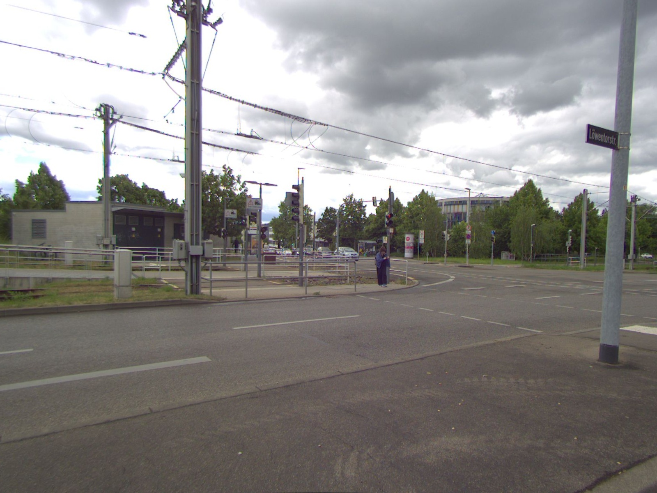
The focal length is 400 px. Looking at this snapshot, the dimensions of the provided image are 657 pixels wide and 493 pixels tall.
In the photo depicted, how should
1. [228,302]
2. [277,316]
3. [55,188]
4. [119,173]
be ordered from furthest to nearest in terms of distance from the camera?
1. [119,173]
2. [55,188]
3. [228,302]
4. [277,316]

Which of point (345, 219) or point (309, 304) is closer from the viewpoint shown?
point (309, 304)

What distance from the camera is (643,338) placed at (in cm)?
691

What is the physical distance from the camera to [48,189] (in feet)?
133

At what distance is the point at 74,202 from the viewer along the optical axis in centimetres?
2696

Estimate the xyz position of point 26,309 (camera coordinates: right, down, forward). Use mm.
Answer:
(-6202, 1238, 8189)

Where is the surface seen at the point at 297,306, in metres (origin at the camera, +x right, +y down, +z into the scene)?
(-0.75, 1.39, 9.75)

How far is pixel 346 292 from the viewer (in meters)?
12.8

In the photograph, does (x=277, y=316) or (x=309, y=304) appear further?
(x=309, y=304)

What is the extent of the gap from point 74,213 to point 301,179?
787 inches

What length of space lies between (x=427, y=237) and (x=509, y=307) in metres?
52.9

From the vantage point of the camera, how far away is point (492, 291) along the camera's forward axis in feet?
46.5

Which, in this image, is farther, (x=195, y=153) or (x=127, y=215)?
(x=127, y=215)

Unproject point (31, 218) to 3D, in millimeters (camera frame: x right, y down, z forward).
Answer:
(-20899, -1881, 28026)

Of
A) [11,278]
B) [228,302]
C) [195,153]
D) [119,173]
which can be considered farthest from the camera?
[119,173]

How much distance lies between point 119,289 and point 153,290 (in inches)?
61.8

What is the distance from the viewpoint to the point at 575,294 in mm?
13692

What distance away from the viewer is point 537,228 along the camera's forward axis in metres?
54.9

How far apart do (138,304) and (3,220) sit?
31.8 metres

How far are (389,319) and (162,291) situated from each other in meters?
6.57

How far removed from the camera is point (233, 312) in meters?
8.67

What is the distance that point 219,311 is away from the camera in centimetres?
869

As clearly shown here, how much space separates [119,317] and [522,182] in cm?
7138
